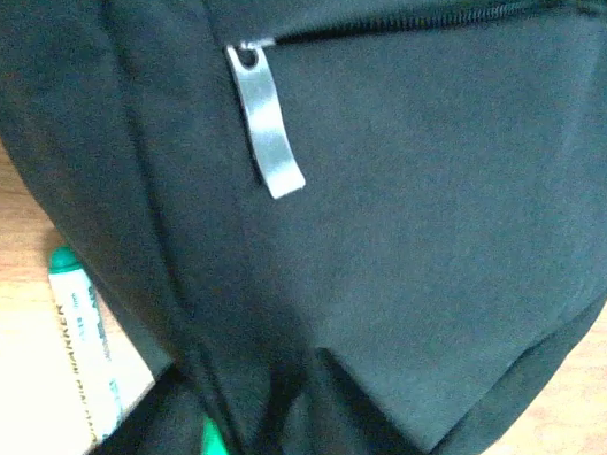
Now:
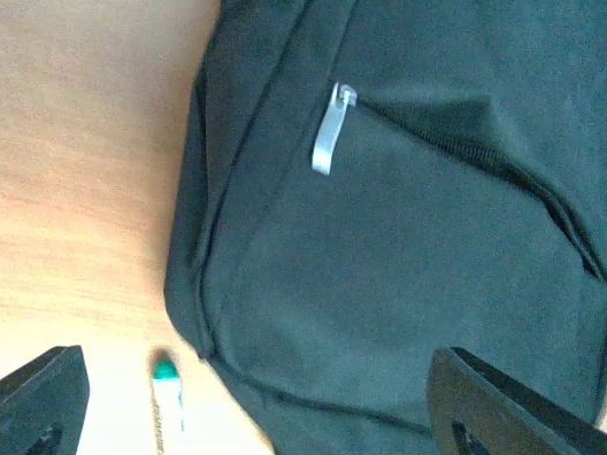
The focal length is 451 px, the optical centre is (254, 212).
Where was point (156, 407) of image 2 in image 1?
[60, 314]
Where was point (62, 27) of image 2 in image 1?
out of view
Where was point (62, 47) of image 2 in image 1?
out of view
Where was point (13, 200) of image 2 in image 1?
out of view
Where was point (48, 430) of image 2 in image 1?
on the gripper
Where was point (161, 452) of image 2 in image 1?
[78, 373]
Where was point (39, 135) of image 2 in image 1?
out of view
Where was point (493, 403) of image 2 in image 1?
on the gripper
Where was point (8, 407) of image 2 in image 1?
on the gripper
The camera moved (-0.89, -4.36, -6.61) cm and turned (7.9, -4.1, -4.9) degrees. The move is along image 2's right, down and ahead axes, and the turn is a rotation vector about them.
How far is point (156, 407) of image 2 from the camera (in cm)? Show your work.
Same point in image 1: (60, 314)
Lens distortion: small
Corrected for the turn = (60, 314) rotated by (-7.9, 4.1, 4.9) degrees = (80, 362)
Shift in x = 80 − 156 = -76 px
Pixels from centre = 80 − 254 = -174 px
Depth = (focal length × move right − pixels from centre × move ahead) / shift = (451 × (-0.89) − (-174) × (-6.61)) / (-76) = (-401.39 − 1150.14) / (-76) = -1551.53 / (-76) = 20.4 cm
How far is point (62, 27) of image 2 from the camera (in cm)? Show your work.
Same point in image 1: out of view, so can't triangulate
Estimated depth ≈ 19.7 cm
